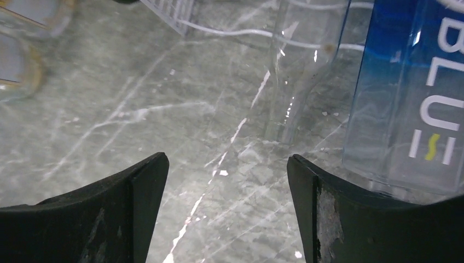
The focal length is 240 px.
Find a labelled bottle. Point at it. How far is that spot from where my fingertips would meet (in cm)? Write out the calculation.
Where the fingertips would meet: pixel (227, 160), depth ~ 14.9 cm
Labelled bottle: pixel (21, 70), depth ~ 29.0 cm
Forward = object depth - fingertip depth = 29.0 - 14.9 = 14.1 cm
Right of the fingertips ~ -25.9 cm
Down from the fingertips ~ -9.2 cm
Straight-line distance = sqrt(forward**2 + right**2 + down**2) = sqrt(14.1**2 + (-25.9)**2 + (-9.2)**2) = 30.9 cm
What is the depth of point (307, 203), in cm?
10.9
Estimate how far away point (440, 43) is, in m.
0.152
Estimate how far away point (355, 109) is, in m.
0.220
